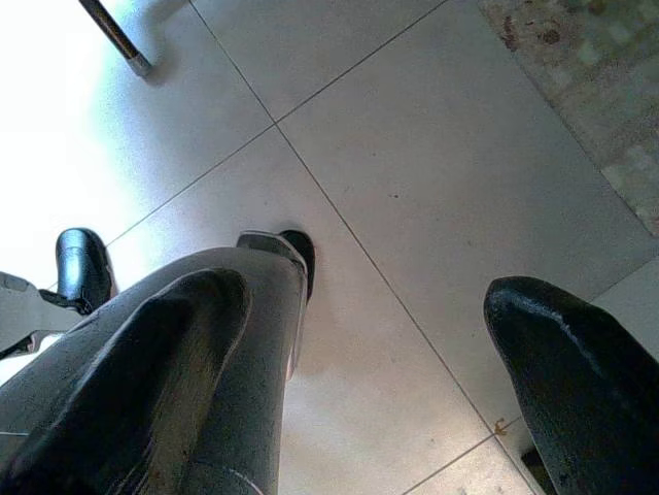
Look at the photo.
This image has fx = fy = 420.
Tell me how far into the scene point (380, 405) sits, measured from the camera. Report lengths in centimetres.
64 cm
Tell me how far into the scene point (240, 329) sits, measured from the camera. Report lengths in centimetres.
11 cm
Tell me how far into the scene point (200, 136) sits, measured from the camera. Report lengths in centimetres.
62 cm
Tell me how far into the scene point (26, 188) sits, measured from the camera. Report lengths in centimetres.
62 cm
Tell me how far into the scene point (15, 124) sits, measured from the camera. Report lengths in centimetres.
61 cm
Tell me how far into the scene point (76, 377) sits, measured from the camera. Report lengths in centimetres.
6 cm
Measure the straight-line distance from point (26, 188) to point (15, 124). Report lengths in centimetres.
9 cm
Tell me if point (213, 169) is beyond 30 cm from the camera.
yes
